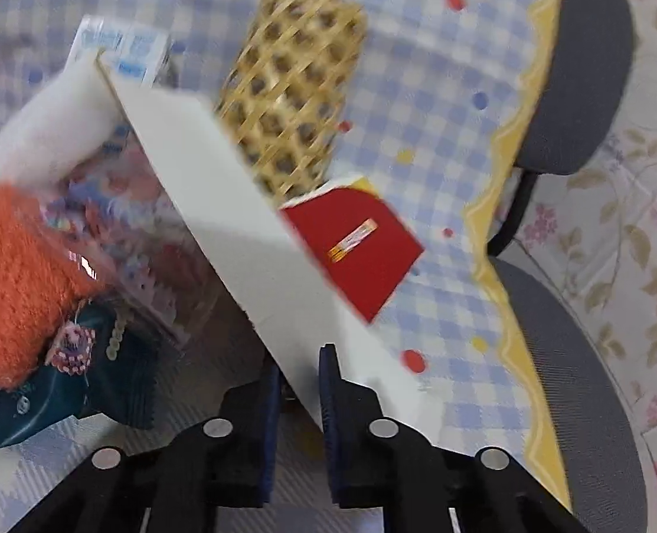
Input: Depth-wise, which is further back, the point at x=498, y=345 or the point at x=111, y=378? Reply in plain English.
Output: Of the point at x=498, y=345 and the point at x=111, y=378, the one farther from the camera is the point at x=498, y=345.
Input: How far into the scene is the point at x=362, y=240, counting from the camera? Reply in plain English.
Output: The camera sees the point at x=362, y=240 at a depth of 22.3cm.
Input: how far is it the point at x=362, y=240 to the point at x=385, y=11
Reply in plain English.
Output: The distance from the point at x=362, y=240 to the point at x=385, y=11 is 17.4cm.
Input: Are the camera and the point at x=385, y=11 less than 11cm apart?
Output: Nope.
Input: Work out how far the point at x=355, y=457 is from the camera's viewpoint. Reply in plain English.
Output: In this image, the depth of the point at x=355, y=457 is roughly 7.2cm.
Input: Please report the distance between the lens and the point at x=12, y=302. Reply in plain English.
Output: The camera depth at the point at x=12, y=302 is 8.4cm.
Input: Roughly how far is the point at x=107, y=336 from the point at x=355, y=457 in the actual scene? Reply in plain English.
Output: Straight-line distance, the point at x=107, y=336 to the point at x=355, y=457: 8.7cm.
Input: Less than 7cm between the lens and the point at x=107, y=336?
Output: Nope.
